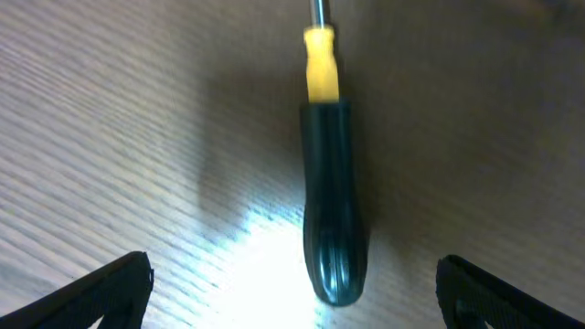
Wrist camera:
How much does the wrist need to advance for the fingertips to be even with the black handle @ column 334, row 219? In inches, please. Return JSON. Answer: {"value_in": 0.6}
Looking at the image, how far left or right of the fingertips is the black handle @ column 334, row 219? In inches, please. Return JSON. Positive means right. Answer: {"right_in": 0.6}
